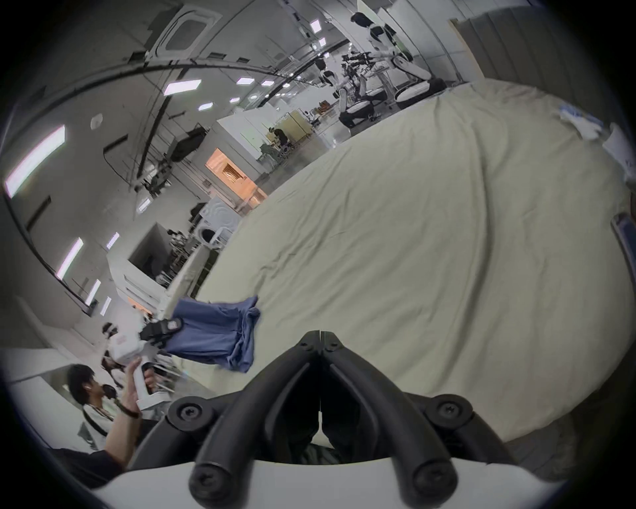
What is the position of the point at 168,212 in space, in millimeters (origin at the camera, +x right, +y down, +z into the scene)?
(-5762, -1623, 5670)

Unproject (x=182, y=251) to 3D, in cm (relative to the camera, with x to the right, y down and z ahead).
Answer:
(-233.5, -5.2, 272.0)

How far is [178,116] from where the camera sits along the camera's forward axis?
5132 mm

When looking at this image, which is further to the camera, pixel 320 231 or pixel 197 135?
pixel 197 135

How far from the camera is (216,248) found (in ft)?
6.751

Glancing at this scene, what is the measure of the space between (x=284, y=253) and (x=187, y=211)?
7912mm

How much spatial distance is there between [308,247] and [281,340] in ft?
0.726

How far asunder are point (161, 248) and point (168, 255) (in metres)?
0.408

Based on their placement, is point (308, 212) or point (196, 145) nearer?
point (308, 212)

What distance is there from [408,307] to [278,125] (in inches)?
336.08

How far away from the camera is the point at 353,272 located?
30.0 cm

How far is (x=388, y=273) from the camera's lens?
0.255 meters

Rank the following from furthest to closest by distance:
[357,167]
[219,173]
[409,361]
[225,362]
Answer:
1. [219,173]
2. [357,167]
3. [225,362]
4. [409,361]

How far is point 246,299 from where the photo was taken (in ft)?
1.578

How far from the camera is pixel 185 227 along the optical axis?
605.7 centimetres

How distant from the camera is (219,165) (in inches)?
264.71

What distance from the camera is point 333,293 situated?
0.987 ft

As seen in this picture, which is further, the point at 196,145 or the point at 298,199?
the point at 196,145

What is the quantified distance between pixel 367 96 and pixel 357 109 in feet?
3.661

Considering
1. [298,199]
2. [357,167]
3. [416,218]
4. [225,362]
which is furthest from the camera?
[298,199]

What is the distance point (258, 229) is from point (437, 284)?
0.803m

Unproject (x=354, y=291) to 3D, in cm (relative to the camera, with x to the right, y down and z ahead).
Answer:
(5.6, 5.6, 27.6)

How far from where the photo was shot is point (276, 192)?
1138 millimetres
